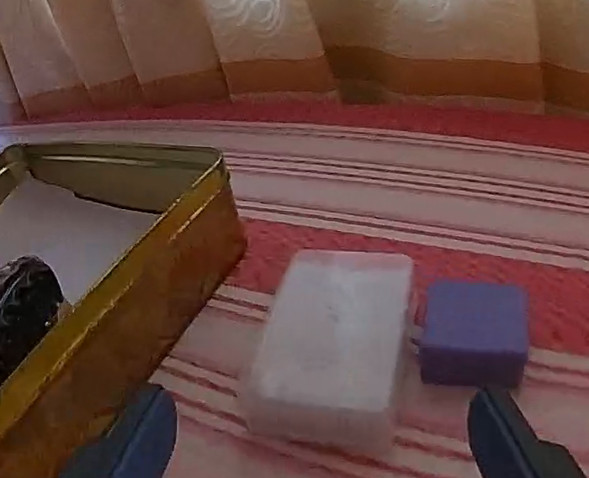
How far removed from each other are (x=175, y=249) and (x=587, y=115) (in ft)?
0.986

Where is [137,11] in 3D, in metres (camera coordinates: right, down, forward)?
(-0.135, -0.194, 0.397)

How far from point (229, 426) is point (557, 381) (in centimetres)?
12.2

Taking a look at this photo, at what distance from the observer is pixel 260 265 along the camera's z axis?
25.1cm

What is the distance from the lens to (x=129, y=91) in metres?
0.464

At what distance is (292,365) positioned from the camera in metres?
0.169

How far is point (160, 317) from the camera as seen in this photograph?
207mm

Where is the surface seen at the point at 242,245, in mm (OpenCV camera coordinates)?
(-26, 3, 260)

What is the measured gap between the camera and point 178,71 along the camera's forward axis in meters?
0.431

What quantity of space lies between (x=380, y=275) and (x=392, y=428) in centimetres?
6.3

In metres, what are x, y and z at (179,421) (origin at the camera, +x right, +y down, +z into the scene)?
(-0.044, 0.069, 0.184)

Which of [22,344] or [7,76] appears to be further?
[7,76]

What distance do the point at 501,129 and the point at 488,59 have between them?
53 mm

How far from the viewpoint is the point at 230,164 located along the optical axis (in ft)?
1.137

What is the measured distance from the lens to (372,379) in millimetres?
158

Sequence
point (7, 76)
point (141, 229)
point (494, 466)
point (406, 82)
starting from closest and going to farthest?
point (494, 466), point (141, 229), point (406, 82), point (7, 76)

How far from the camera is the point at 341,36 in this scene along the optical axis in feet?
1.246

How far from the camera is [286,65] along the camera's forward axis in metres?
0.391

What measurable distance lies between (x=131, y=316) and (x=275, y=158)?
17.9 cm

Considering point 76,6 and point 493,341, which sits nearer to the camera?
point 493,341

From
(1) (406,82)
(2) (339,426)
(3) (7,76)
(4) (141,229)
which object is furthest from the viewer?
(3) (7,76)

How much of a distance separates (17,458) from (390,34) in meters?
0.348
